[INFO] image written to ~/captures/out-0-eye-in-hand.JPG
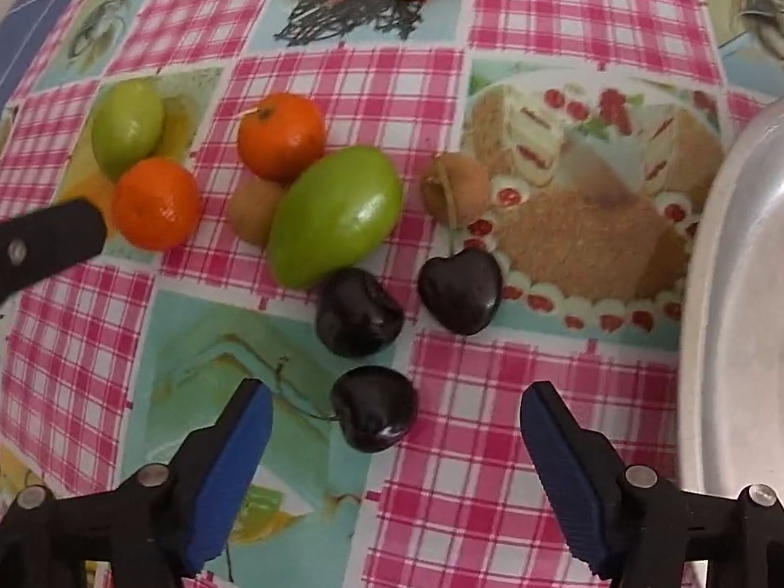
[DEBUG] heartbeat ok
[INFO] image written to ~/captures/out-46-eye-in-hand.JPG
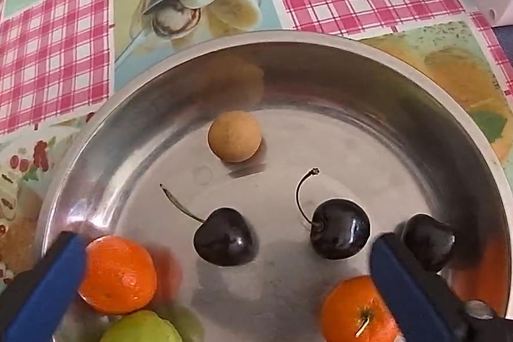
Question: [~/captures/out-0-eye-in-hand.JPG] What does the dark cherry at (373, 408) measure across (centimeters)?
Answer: 3 cm

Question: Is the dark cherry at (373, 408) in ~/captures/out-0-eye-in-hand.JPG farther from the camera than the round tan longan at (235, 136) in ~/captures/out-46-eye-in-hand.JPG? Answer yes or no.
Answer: No

